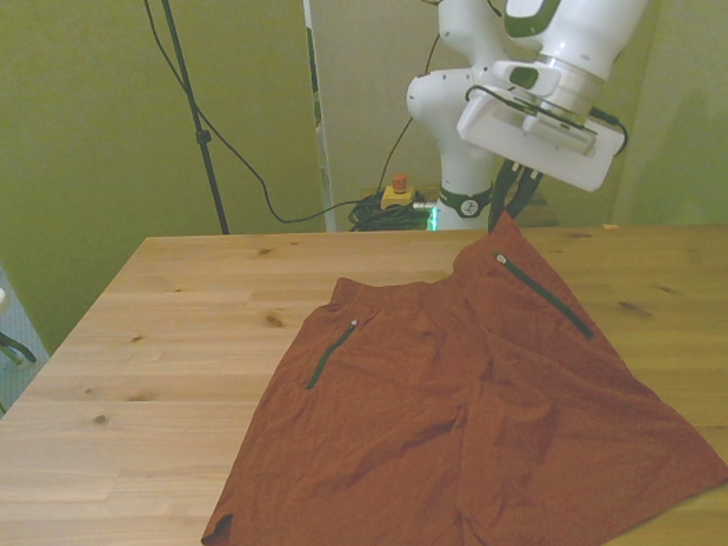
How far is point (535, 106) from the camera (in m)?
0.654
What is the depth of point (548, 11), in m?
0.634
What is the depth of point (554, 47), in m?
0.631
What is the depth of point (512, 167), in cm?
69.2
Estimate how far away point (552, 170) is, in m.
0.688
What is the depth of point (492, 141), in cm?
67.1
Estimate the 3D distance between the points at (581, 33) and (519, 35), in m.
0.093
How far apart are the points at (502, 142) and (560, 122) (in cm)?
7.2
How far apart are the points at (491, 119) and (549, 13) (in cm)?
13.6
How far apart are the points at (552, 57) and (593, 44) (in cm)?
4.6
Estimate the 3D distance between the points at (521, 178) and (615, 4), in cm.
21.7
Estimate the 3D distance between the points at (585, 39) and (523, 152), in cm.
14.2
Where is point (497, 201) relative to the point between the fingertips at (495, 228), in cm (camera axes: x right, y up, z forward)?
-0.2, 3.4, -1.8
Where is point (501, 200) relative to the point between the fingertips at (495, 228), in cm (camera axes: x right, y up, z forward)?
0.2, 3.4, -2.8
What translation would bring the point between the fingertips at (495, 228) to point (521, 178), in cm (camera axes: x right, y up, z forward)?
2.6, 6.1, -4.0
